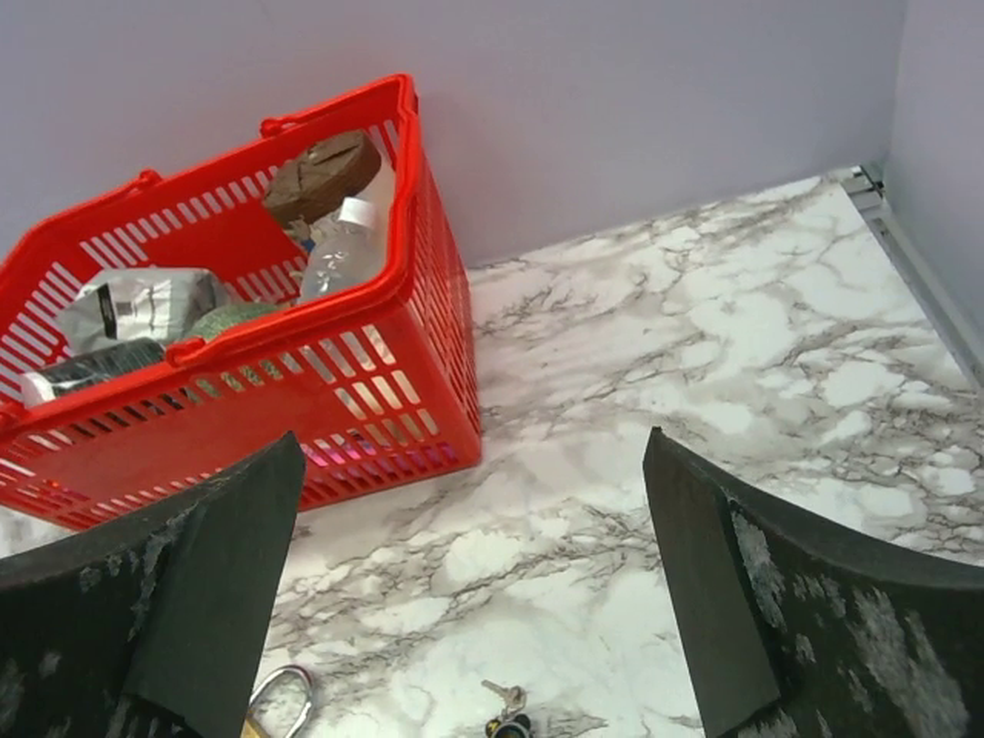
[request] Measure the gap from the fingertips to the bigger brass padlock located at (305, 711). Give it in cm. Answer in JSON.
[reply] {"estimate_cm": 40.7}
